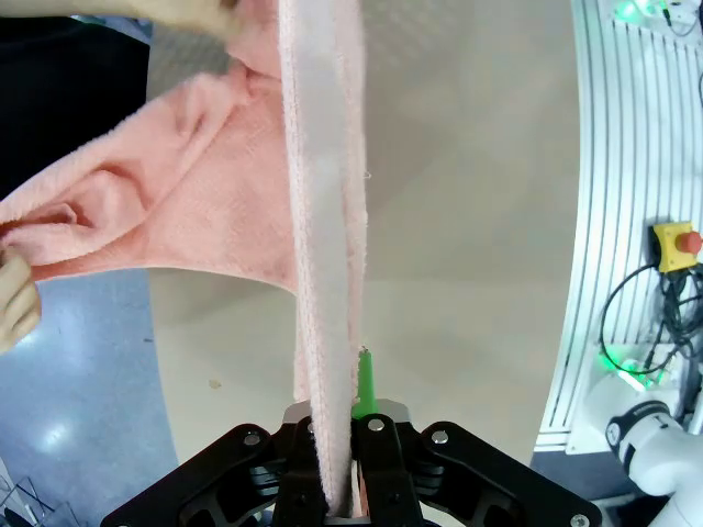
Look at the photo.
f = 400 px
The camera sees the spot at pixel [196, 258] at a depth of 52.1 centimeters.
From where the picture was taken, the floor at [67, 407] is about 181.6 centimeters away.
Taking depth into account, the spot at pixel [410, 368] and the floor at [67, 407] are 225.9 centimeters apart.
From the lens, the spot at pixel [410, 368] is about 52.6 centimeters away.
